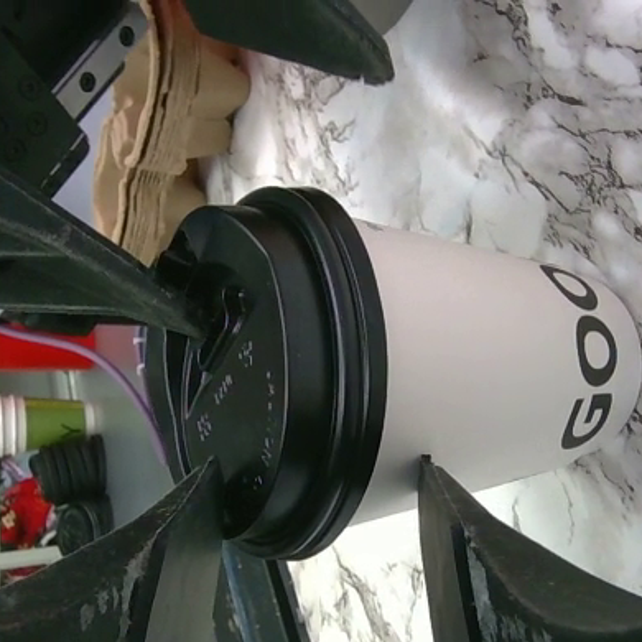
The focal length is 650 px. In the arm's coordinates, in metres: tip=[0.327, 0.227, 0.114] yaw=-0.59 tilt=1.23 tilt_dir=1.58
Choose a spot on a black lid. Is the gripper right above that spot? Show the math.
Black lid: pixel (280, 394)
Going straight down, the gripper lands at: (523, 467)
Gap right in the image: about 0.018 m (as if seen from straight overhead; perspective puts the point's pixel left of the landing spot)
Gap up in the image: about 0.019 m
Image right, in the arm's axes = (cos(yaw), sin(yaw)) = (cos(-0.59), sin(-0.59)) = (0.831, -0.556)
Image up, in the arm's axes = (-sin(yaw), cos(yaw)) = (0.556, 0.831)
Move = gap right * image right + gap up * image up = 0.018 * (0.831, -0.556) + 0.019 * (0.556, 0.831) = (0.026, 0.006) m
New position = tip + move = (0.327, 0.227) + (0.026, 0.006) = (0.353, 0.233) m
Length of the move = sqrt(0.026^2 + 0.006^2) = 0.027 m
Lined up (within 0.02 m)? 0.027 >= 0.02, so no
